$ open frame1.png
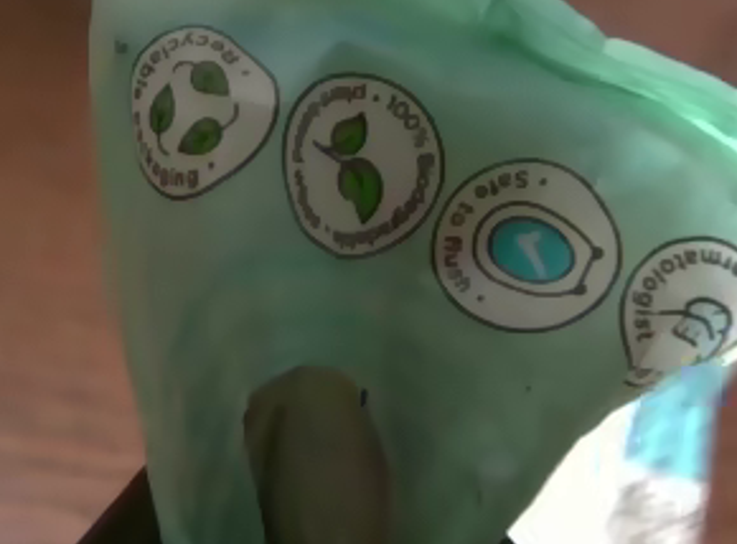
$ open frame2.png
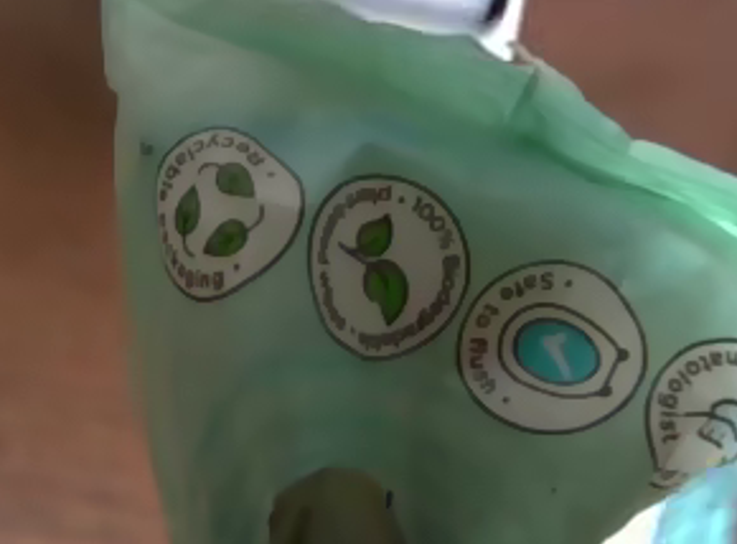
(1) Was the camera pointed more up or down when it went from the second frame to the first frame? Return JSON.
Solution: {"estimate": "down"}
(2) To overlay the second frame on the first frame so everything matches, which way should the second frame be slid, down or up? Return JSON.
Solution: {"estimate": "up"}
